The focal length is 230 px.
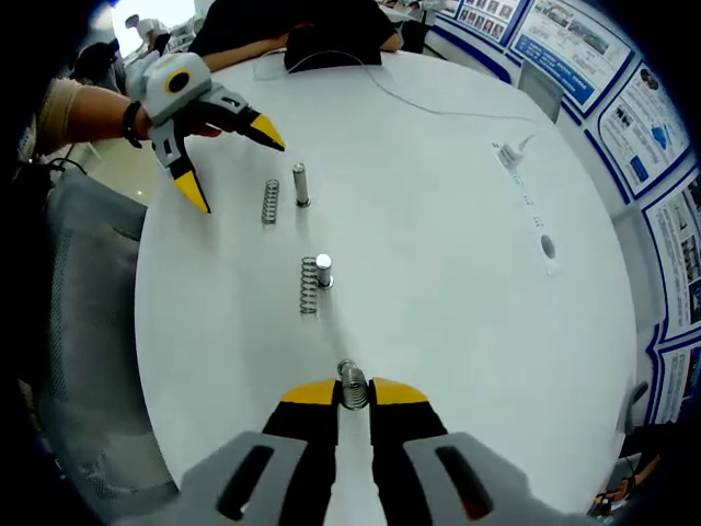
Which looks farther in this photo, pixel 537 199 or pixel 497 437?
pixel 537 199

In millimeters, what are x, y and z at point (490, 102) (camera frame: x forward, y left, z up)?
(414, -359, 448)

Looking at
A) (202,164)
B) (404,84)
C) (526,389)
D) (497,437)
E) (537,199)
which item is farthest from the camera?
(404,84)

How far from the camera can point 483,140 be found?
0.335 m

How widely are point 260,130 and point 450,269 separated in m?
0.250

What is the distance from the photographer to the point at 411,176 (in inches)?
10.87

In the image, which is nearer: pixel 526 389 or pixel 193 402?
pixel 193 402

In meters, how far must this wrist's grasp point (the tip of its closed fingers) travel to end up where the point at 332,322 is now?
0.090

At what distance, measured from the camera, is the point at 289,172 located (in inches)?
10.13

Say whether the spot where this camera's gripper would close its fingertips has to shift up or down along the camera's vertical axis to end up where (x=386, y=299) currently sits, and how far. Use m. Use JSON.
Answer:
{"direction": "up", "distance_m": 0.033}

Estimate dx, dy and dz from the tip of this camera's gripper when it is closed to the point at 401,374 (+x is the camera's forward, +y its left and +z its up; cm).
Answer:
(7.6, -4.0, -3.7)

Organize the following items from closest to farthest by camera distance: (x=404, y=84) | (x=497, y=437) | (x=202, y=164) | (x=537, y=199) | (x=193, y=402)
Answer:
1. (x=193, y=402)
2. (x=497, y=437)
3. (x=202, y=164)
4. (x=537, y=199)
5. (x=404, y=84)

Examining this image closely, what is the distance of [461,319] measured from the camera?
225mm

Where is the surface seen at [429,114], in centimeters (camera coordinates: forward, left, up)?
(33.5, -13.6, 28.4)

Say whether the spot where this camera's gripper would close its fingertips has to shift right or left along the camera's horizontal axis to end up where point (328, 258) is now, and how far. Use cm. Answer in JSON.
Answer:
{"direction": "left", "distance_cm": 2.4}

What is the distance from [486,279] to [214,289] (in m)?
0.303

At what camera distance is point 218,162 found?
0.253 m

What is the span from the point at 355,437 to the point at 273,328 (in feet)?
0.432

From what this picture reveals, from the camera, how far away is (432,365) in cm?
20.7

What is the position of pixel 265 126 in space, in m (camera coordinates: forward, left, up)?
(0.190, 0.091, 0.146)

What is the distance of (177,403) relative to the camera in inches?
6.30

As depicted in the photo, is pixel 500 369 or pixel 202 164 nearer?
pixel 500 369

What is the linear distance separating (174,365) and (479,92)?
32.75 inches

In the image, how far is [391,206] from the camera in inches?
10.12

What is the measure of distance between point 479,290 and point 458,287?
0.030m

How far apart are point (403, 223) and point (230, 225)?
19.4 cm

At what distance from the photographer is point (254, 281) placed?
0.698 ft
